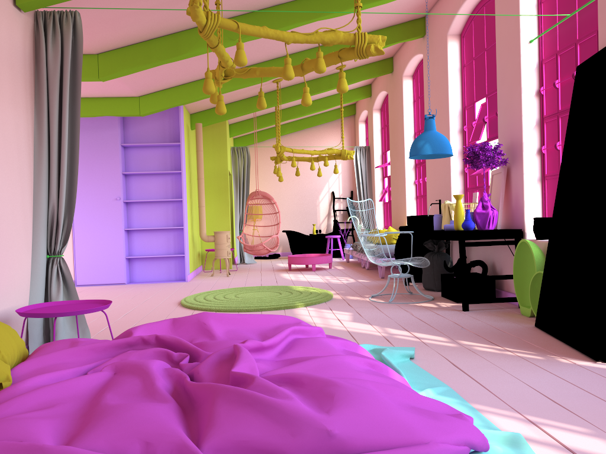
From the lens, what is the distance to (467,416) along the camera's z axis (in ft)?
6.83

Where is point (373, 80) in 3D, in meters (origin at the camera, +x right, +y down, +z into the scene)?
(1.61, -3.49, 11.95)

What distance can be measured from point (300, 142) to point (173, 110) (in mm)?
5829

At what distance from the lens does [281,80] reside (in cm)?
940

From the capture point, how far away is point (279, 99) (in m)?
10.1

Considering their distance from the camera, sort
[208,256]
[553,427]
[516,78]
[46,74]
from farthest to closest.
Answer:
[208,256] → [516,78] → [46,74] → [553,427]

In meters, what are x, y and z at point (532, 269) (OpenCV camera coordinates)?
(2.23, 0.35, 5.11)

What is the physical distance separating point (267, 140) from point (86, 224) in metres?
6.68

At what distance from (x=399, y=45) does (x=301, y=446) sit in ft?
30.1

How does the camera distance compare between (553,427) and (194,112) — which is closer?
(553,427)

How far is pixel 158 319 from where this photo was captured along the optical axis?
17.8 feet

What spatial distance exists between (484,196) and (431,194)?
8.95 feet

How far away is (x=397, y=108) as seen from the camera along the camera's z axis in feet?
33.1

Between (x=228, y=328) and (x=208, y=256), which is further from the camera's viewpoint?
(x=208, y=256)

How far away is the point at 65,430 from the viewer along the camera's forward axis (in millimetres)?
1578

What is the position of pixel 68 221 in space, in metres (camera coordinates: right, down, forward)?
(-1.93, -0.09, 4.34)

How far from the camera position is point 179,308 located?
6.12 meters

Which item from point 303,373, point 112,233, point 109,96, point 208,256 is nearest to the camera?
point 303,373

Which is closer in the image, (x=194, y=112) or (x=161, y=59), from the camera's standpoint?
(x=161, y=59)

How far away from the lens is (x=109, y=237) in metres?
8.71

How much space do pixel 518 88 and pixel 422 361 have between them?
132 inches

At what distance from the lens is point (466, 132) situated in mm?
7341

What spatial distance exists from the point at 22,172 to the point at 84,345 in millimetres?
2198
